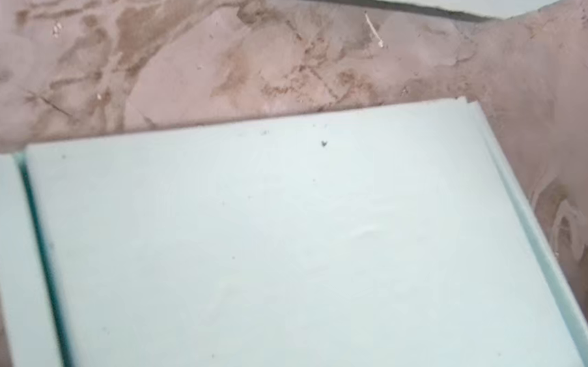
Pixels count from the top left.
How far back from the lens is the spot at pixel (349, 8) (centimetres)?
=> 23.9 cm from the camera.
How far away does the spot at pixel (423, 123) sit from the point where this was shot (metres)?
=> I'd say 0.183 m.
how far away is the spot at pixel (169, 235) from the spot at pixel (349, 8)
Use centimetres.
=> Roughly 16.2 cm in a straight line.
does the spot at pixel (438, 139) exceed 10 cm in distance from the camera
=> Yes
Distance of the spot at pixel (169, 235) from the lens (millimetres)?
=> That's 116 mm.
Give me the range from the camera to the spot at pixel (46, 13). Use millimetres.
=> Looks like 162 mm.
